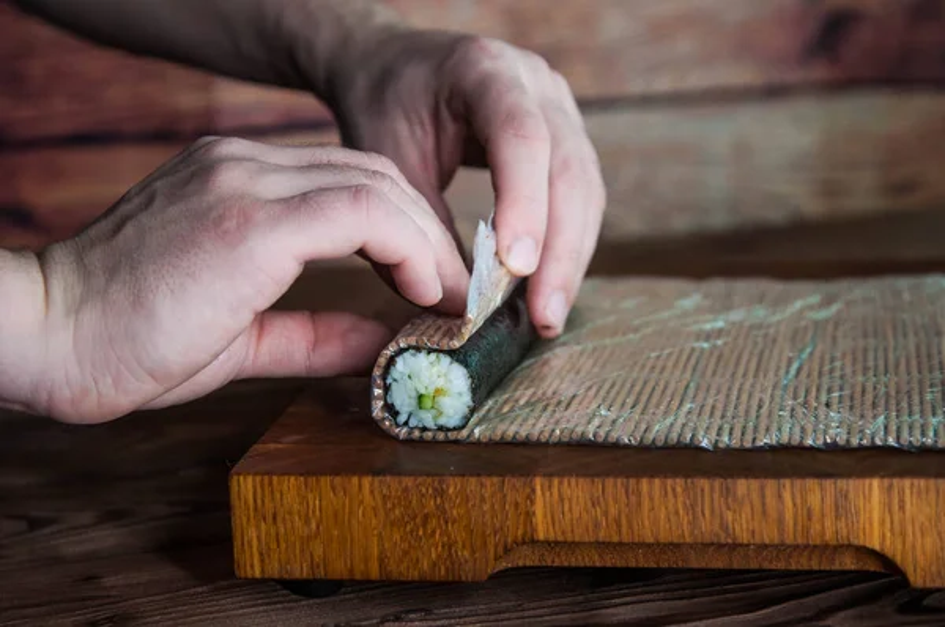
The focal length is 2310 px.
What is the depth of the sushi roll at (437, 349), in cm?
64.4
